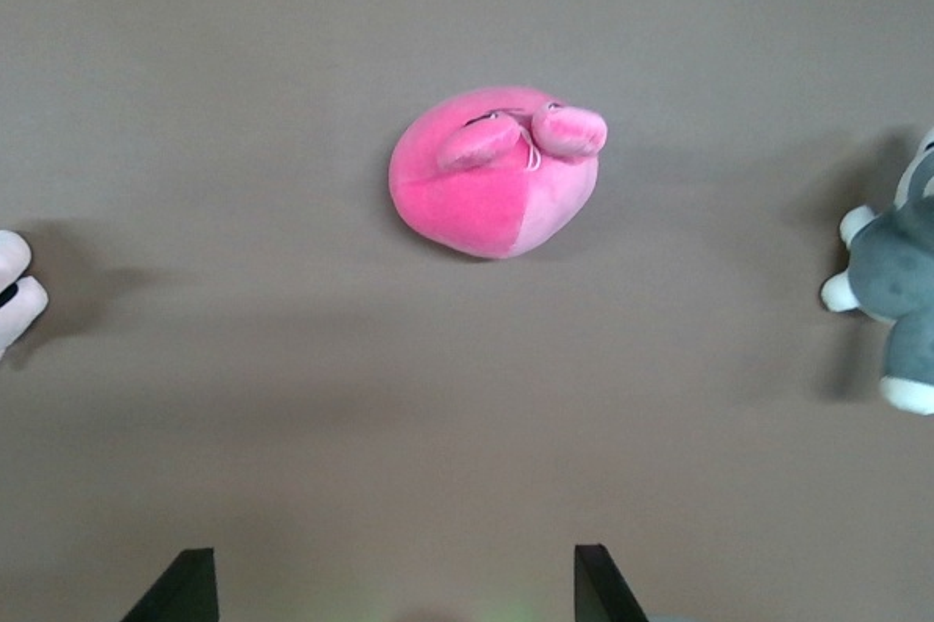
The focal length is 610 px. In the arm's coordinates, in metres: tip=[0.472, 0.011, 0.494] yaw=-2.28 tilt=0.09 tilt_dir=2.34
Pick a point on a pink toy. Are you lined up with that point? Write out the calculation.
Pink toy: pixel (497, 166)
Where the gripper would land: (425, 295)
Error right in the picture ≈ 0.061 m
Error up in the picture ≈ 0.124 m
Picture right, in the arm's axes = (cos(yaw), sin(yaw)) = (cos(-2.28), sin(-2.28)) = (-0.651, -0.759)
Picture up, in the arm's axes = (-sin(yaw), cos(yaw)) = (0.759, -0.651)
Move = error right · picture right + error up · picture up = 0.061 · (-0.651, -0.759) + 0.124 · (0.759, -0.651) = (0.054, -0.127) m
Target = tip + move = (0.472, 0.011) + (0.054, -0.127) = (0.526, -0.116) m
Length of the move = √(0.054² + (-0.127)²) = 0.138 m
Lined up (within 0.02 m)? 0.138 ≥ 0.02, so no
